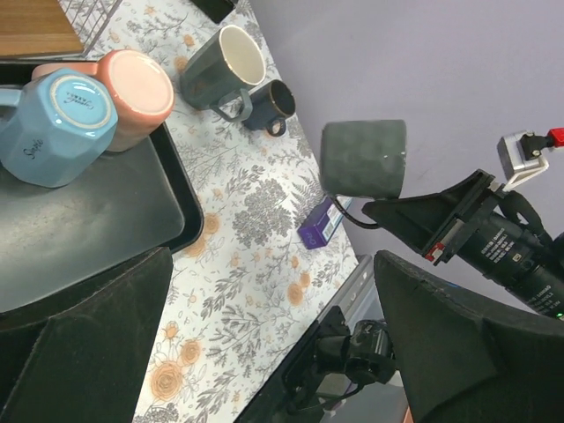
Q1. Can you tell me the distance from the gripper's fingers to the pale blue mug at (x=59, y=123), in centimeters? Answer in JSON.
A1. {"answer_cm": 22.5}

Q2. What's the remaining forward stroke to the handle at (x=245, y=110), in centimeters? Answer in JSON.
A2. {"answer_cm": 31.7}

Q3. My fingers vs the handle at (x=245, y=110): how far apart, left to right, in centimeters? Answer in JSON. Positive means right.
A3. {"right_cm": -4.0}

